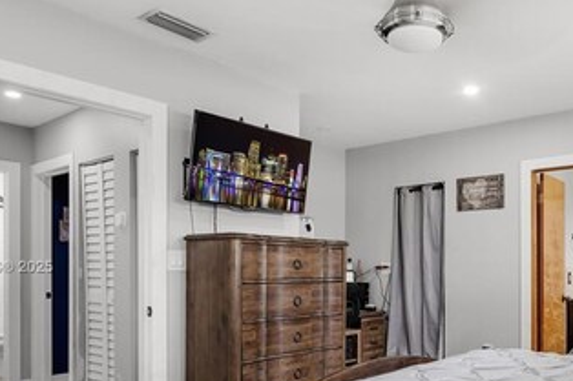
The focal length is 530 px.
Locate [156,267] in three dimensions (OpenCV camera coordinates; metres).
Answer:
(-0.76, 0.49, 3.43)

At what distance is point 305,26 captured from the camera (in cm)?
321

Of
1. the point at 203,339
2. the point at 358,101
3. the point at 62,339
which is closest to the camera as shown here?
the point at 203,339

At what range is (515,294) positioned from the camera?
4459mm

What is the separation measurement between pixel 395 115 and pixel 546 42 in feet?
6.04

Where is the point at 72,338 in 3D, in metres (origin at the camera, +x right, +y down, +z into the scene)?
(-1.80, 1.31, 4.95)

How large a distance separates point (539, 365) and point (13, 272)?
15.9ft

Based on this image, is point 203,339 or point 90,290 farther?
point 90,290

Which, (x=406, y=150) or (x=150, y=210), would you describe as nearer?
(x=150, y=210)

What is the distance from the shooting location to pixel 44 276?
5481mm

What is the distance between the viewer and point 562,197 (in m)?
5.13

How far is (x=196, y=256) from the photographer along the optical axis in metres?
3.47

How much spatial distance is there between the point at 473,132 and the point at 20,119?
415 cm

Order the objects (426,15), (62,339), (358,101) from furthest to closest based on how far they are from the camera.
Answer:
(62,339), (358,101), (426,15)

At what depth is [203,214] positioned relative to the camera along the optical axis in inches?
145

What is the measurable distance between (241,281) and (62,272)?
121 inches

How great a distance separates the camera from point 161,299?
340cm

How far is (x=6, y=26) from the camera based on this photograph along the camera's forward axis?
308 centimetres

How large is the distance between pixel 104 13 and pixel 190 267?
4.83 feet

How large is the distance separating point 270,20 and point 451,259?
118 inches

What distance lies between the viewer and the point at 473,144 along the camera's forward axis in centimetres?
503

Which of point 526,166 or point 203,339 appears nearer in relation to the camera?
point 203,339

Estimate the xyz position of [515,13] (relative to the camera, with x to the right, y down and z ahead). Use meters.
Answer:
(1.24, -0.95, 2.82)
